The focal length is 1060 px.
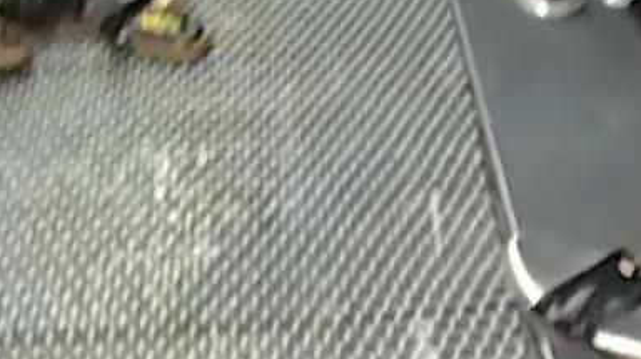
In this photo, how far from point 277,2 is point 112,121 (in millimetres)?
232

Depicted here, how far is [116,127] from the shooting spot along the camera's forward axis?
3.122 ft

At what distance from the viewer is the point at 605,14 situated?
103.5 cm

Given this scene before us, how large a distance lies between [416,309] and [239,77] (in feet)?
1.080

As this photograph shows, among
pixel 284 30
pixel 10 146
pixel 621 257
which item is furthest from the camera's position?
pixel 284 30

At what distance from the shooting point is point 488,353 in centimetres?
74.7

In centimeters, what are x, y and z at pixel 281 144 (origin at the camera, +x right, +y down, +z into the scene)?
(-3.4, -3.0, 92.9)

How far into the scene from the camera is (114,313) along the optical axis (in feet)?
2.605

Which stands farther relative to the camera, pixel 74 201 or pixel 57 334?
pixel 74 201

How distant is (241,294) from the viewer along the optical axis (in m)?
0.807

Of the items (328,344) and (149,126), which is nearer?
(328,344)

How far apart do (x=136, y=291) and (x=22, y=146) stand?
210 mm

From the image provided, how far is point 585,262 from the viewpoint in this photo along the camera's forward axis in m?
0.733

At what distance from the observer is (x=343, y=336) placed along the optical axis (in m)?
0.769

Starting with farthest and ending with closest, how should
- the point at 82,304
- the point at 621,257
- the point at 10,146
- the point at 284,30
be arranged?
the point at 284,30 → the point at 10,146 → the point at 82,304 → the point at 621,257

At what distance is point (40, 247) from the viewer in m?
0.844

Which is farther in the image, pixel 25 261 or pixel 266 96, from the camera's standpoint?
pixel 266 96

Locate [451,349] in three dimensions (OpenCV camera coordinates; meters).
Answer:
(0.093, 0.121, 0.754)

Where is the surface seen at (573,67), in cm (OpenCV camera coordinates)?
(24.4, -10.7, 103.3)

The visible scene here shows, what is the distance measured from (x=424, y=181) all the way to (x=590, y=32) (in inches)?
10.65

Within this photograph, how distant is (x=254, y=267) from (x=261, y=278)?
11 mm

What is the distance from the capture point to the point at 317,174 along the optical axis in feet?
2.953

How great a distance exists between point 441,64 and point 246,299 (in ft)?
1.087
